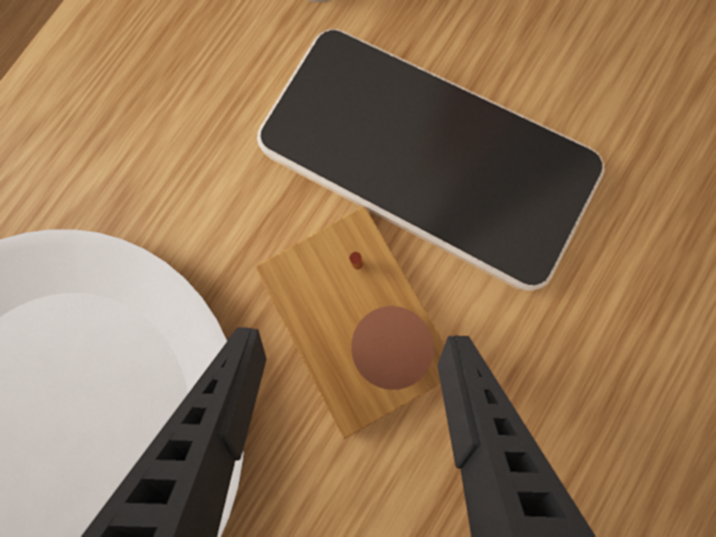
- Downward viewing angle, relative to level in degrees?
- ~82 degrees
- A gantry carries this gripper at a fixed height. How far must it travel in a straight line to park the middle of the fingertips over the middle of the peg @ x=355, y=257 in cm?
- ~3.3 centimetres
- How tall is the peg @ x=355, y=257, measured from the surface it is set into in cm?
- ~1.8 centimetres
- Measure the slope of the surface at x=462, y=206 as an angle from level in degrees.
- ~0 degrees
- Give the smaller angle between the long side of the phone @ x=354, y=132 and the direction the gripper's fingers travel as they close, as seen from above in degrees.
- ~27 degrees
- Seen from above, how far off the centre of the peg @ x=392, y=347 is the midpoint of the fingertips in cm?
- ~1.4 centimetres
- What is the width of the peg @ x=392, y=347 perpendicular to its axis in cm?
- ~3.0 centimetres
